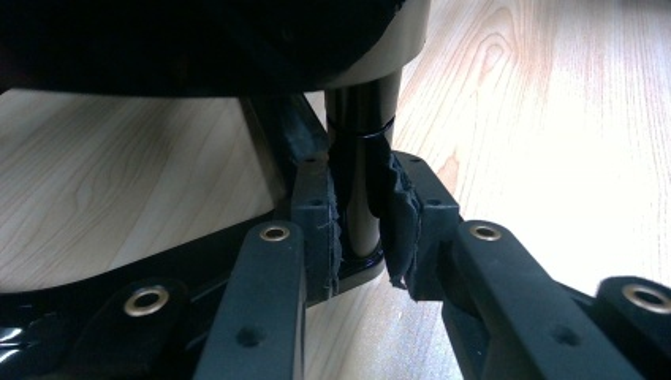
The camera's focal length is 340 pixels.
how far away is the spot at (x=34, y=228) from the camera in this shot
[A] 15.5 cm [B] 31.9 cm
[A]
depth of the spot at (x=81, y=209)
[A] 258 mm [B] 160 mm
[B]
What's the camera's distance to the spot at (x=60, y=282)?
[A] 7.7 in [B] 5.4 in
[B]
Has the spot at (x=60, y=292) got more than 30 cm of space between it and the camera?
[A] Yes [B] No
[B]
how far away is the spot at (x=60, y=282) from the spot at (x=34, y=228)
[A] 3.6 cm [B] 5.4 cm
[A]
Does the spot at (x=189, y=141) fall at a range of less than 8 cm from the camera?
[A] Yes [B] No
[B]
